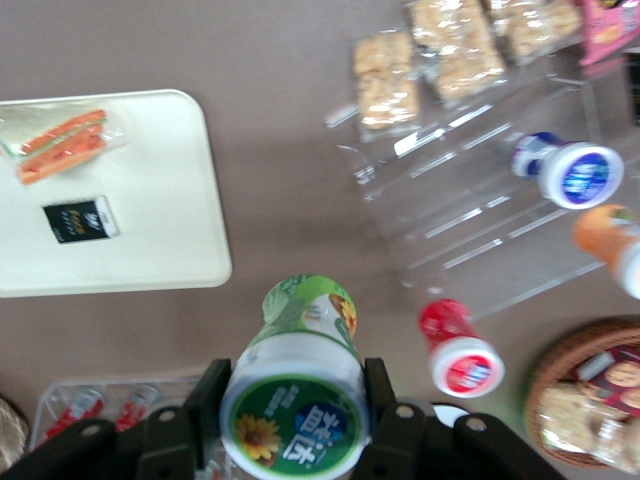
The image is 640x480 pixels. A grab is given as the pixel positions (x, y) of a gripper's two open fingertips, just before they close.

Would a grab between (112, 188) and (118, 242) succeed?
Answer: No

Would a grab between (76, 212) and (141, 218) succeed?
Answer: No

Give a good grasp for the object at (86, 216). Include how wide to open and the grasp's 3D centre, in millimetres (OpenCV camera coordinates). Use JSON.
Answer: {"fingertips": [[74, 190], [94, 241]], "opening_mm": 75, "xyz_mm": [-323, -32, 516]}

